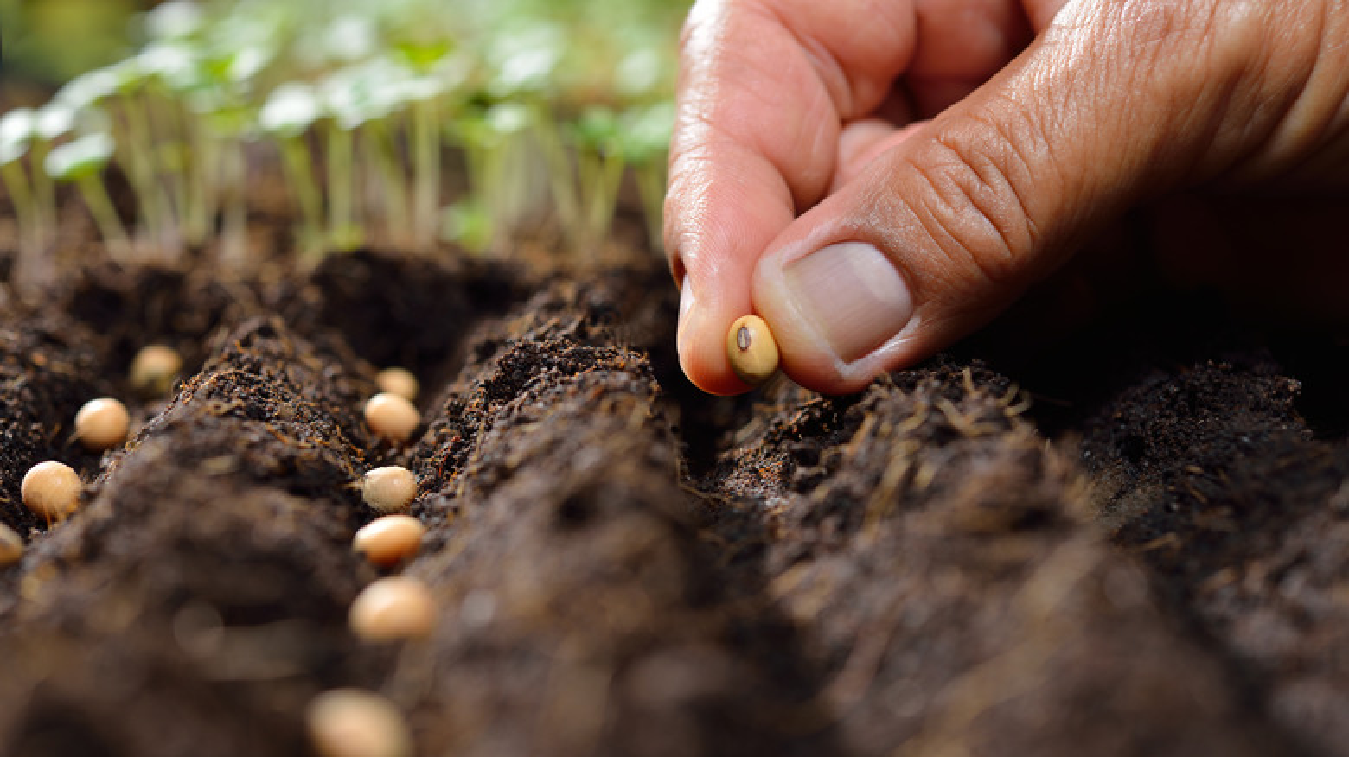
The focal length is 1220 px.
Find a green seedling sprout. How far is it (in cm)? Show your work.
Location: (426, 130)
Endpoints: (426, 44), (426, 248)
Span in pixels = 248 - 44 = 204 px
True span: about 4.3 cm
Distance = focal length * true span / span in pixels = 1220 * 4.3 / 204 = 25.7 cm
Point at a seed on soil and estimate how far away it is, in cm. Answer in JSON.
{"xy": [393, 610], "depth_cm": 12.5}
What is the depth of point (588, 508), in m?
0.126
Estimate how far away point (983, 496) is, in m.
0.123
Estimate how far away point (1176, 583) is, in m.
0.132
